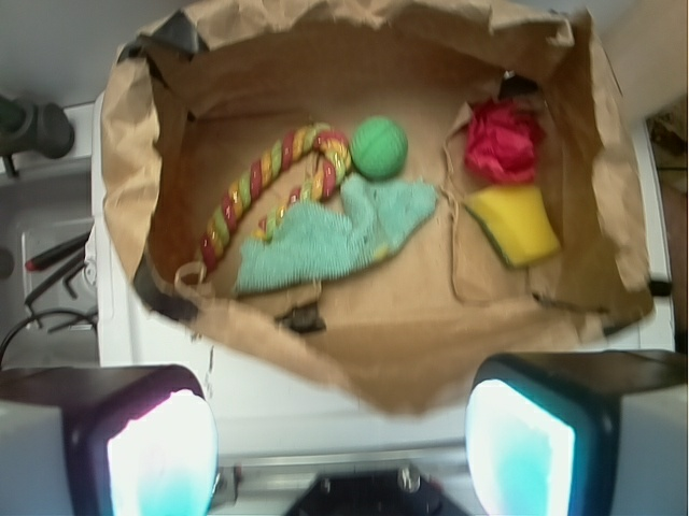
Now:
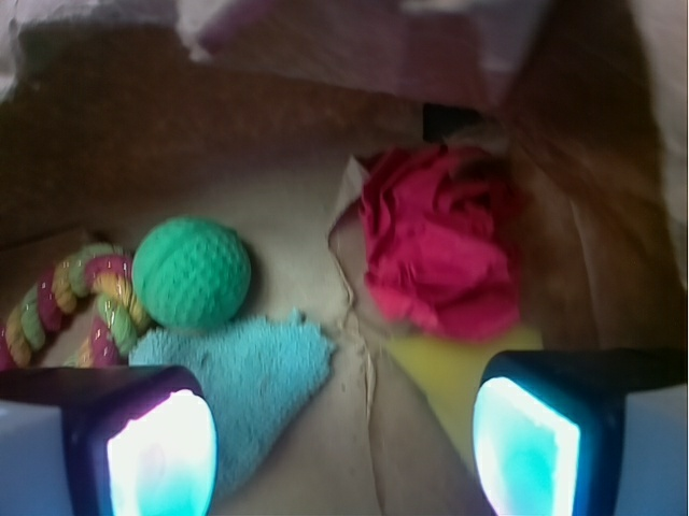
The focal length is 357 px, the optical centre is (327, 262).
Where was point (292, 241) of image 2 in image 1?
[421, 141]
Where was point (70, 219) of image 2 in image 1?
[290, 107]
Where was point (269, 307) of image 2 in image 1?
[405, 174]
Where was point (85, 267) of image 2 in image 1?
[316, 134]
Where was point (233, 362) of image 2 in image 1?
[389, 197]
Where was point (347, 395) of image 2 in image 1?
[440, 222]
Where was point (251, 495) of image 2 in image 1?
[386, 265]
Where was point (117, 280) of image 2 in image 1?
[341, 144]
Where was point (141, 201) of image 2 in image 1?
[336, 104]
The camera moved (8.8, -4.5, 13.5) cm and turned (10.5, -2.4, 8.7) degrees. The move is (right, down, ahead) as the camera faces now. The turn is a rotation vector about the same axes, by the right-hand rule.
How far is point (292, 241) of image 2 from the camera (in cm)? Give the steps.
Match in image 1: (421, 141)
Lens distortion: small
With the camera's turn undone = (421, 141) rotated by (-10.5, 2.4, -8.7) degrees = (418, 196)
Parallax in x = 418 - 292 = 126 px
Pixels from centre = 418 - 327 = 91 px
Depth = (focal length * move right - pixels from centre * move ahead) / parallax = (357 * 8.8 - 91 * 13.5) / 126 = (3141.6 - 1228.5) / 126 = 1913.1 / 126 = 15.2 cm
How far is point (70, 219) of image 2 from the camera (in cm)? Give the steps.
Match in image 1: (290, 107)
Lens distortion: too large to triangulate
Estimated depth ≈ 15.8 cm
